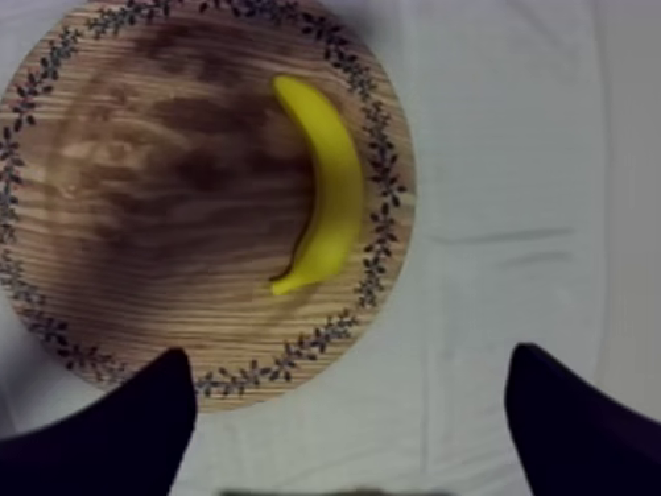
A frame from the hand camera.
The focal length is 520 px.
What's the distance to the spot at pixel column 502, row 441 from the camera position?
44.9 centimeters
Checking: how far is the spot at pixel column 280, row 355 from my camera right now?
36.0 centimeters
how far away is the spot at pixel column 372, row 81 from the spot at pixel column 454, row 335
21.4 centimeters
Determine the distance from the banana near column 334, row 185 to the spot at pixel column 57, row 31.
21.8 centimeters
how far is the spot at pixel column 280, row 355 from the spot at pixel column 502, row 441 in real life
24.4 centimeters
Taking 20 centimeters as the threshold, is the banana near column 334, row 185 beyond it from the camera?
yes
Please report the distance between the lens and the spot at pixel column 372, row 81.
35.0 centimeters
What's the depth of the spot at pixel column 57, row 31 in this frame?
28.6 centimeters
